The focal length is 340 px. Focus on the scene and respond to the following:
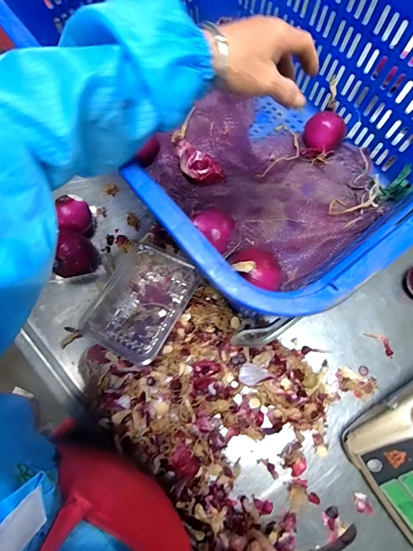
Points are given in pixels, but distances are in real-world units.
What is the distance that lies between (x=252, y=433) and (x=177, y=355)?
0.168 meters

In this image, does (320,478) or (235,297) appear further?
(320,478)

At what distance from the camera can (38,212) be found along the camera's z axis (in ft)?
0.838

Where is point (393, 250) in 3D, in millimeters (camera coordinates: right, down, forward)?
(166, -22, 305)

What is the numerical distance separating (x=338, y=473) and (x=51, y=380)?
46.7 centimetres

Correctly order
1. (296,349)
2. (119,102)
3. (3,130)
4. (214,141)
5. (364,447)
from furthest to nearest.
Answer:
(214,141)
(296,349)
(364,447)
(119,102)
(3,130)

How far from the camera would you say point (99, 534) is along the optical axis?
23.2 cm

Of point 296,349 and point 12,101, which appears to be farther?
point 296,349

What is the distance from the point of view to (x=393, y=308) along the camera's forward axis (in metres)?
0.586

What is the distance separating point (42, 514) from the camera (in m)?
0.200

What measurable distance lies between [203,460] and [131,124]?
0.456 meters

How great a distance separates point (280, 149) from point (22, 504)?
0.624 meters

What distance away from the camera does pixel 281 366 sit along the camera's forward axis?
53.9 cm

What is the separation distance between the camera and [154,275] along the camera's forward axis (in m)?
0.607

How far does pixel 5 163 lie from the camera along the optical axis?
0.230 meters

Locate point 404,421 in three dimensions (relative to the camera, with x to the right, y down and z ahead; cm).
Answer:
(27.1, 19.9, 47.0)

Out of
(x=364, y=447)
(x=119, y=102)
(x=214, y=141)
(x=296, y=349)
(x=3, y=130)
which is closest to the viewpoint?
(x=3, y=130)

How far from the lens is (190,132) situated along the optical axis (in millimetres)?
655

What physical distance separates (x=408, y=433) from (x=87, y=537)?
428 millimetres

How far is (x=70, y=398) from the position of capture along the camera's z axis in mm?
543

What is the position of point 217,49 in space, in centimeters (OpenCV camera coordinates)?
(0.9, -18.4, 28.1)

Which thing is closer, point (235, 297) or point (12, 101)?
point (12, 101)

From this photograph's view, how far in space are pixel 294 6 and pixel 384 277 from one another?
47.4 centimetres
